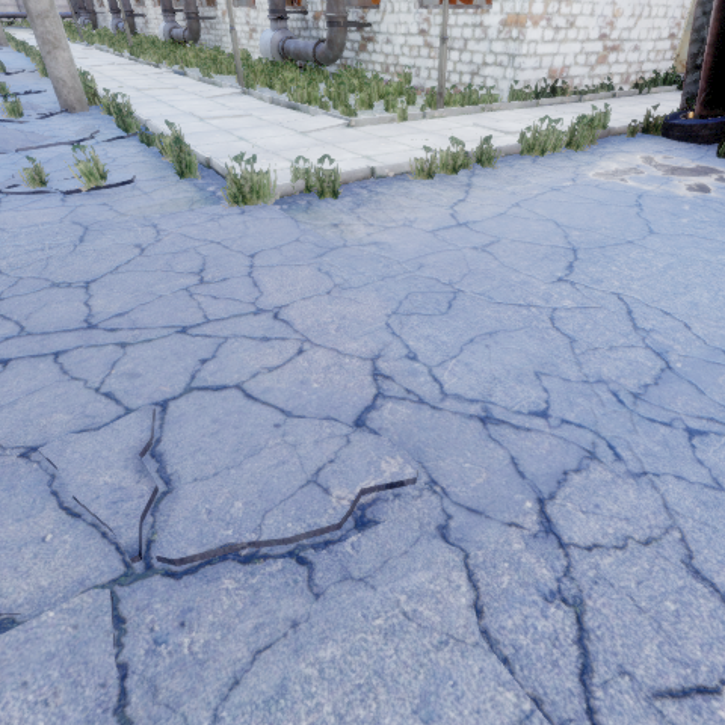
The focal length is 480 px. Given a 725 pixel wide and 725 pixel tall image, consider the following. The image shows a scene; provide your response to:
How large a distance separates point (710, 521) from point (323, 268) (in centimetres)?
306

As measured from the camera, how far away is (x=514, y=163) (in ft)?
21.9

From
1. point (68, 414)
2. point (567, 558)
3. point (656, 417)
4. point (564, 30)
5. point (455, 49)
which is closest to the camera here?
point (567, 558)

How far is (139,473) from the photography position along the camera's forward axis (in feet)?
7.11

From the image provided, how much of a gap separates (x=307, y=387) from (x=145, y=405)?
0.81 metres

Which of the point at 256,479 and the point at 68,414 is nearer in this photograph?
the point at 256,479

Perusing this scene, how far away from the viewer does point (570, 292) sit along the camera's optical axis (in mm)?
3517

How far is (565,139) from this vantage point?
716cm

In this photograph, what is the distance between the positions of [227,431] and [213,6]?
2876cm

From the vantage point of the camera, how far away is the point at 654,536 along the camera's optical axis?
1813mm

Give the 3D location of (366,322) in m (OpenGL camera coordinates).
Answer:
(0.04, 0.26, -3.23)

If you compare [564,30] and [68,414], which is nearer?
[68,414]

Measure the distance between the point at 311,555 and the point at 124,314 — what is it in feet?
7.72

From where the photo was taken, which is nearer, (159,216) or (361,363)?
(361,363)

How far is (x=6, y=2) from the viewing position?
2558 inches

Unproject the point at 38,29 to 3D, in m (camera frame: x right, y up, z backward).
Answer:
(-5.83, 6.03, -9.43)

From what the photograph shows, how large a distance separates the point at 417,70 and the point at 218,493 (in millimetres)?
14674

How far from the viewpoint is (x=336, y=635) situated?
1.56m

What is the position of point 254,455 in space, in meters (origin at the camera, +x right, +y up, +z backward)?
(-0.48, -0.43, -2.23)

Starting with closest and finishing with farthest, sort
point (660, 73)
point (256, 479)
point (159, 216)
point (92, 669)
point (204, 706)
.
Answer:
1. point (204, 706)
2. point (92, 669)
3. point (256, 479)
4. point (159, 216)
5. point (660, 73)

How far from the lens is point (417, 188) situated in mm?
5759

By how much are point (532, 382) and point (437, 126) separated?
7.81 m

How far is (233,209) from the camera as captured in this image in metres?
5.19
